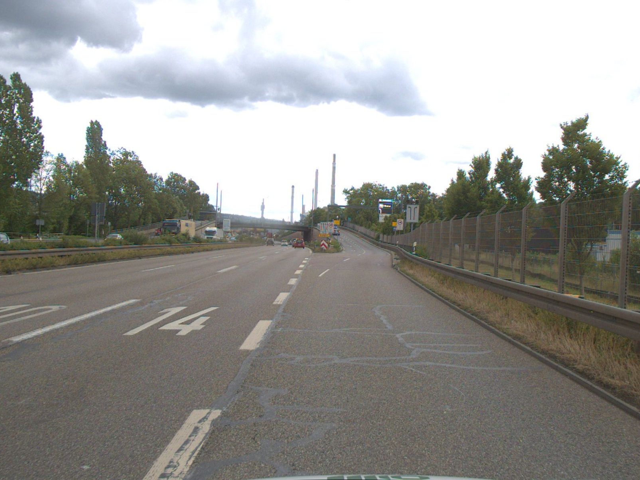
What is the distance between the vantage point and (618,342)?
7926 mm

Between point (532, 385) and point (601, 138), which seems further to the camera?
point (601, 138)

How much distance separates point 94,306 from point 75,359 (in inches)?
246

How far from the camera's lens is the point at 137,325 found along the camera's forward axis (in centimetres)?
1081

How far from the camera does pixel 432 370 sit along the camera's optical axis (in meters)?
7.39

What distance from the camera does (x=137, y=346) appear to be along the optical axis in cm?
890

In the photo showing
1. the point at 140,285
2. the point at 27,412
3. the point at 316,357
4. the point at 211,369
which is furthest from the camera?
the point at 140,285

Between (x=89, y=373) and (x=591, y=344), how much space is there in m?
6.07

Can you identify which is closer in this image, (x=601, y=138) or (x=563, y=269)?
(x=563, y=269)

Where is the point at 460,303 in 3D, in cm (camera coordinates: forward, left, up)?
(1422, -311, -133)

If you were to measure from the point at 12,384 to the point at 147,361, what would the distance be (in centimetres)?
158

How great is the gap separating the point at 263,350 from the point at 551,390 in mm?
3663

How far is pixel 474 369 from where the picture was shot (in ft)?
24.3

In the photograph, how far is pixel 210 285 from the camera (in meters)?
20.3

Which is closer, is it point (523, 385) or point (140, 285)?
point (523, 385)

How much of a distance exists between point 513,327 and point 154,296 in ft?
30.7

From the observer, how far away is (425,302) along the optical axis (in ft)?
50.1

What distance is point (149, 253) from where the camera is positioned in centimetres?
4313

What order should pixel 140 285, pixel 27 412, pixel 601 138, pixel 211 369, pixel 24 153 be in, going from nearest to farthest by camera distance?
pixel 27 412 → pixel 211 369 → pixel 601 138 → pixel 140 285 → pixel 24 153

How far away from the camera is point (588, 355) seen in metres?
7.54

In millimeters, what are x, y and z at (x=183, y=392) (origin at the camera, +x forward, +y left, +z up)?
(6203, 1297, -1383)

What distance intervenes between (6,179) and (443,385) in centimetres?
8091

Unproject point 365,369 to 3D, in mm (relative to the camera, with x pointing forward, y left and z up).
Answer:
(7365, -525, -1406)
